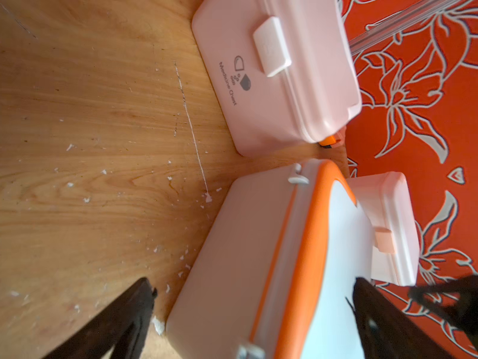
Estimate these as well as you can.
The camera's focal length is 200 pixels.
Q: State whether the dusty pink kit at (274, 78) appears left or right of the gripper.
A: right
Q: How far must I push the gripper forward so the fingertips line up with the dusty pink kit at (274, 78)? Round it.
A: 7 in
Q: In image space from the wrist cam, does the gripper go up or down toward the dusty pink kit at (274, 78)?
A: up
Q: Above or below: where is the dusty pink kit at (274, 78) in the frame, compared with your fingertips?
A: above
